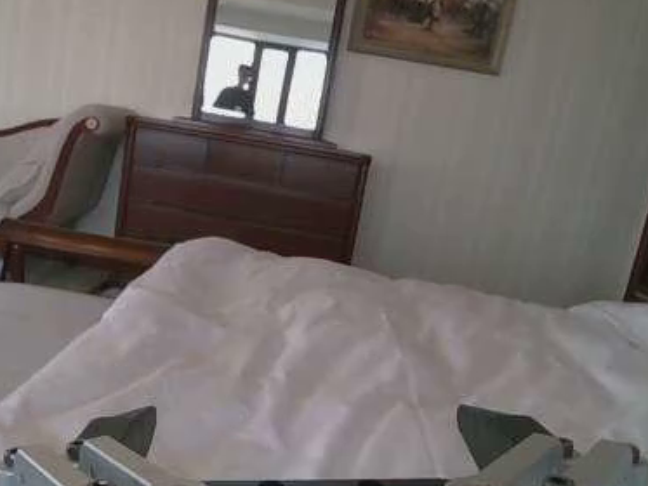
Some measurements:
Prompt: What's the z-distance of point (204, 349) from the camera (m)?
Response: 0.96 meters

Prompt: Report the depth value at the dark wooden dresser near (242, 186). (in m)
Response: 3.19 meters

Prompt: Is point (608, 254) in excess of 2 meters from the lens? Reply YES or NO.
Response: YES

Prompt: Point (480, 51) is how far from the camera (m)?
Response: 3.58 meters

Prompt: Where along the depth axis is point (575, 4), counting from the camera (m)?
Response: 3.57 meters

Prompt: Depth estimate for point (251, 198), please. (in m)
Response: 3.20 meters

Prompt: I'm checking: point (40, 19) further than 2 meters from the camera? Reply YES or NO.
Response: YES

